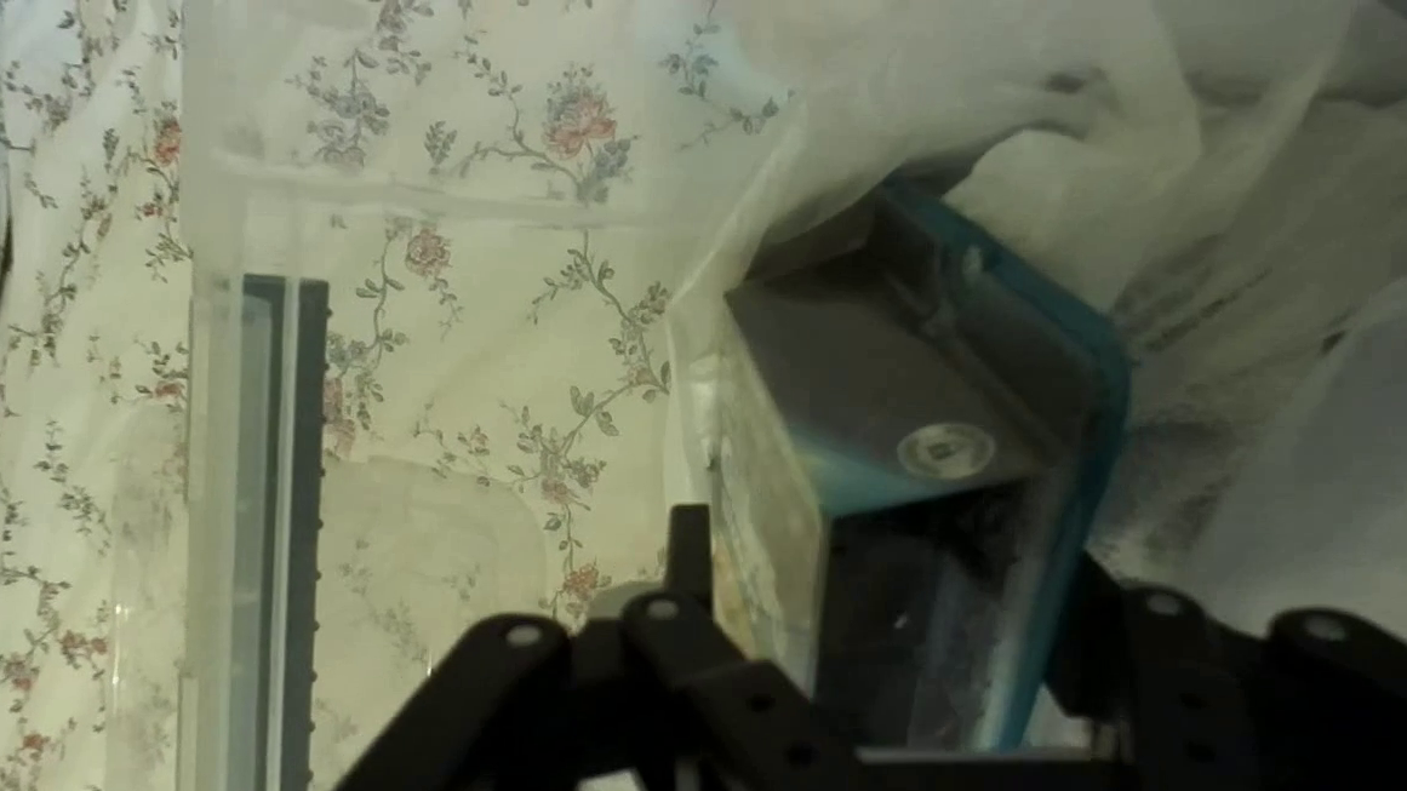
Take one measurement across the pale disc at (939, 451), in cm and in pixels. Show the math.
Real size ≈ 1.5 cm
Edge pixels: (896, 451), (996, 451)
Size in the image = 996 - 896 = 100 px
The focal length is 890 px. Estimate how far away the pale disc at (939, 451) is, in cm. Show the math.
Distance = focal length * real size / size in the image = 890 * 1.5 / 100 = 13.3 cm
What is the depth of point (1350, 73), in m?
0.146
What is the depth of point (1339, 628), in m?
0.114
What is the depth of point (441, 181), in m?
0.443
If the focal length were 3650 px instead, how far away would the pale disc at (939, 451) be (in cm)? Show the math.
Distance = focal length * real size / size in the image = 3650 * 1.5 / 100 = 54.8 cm
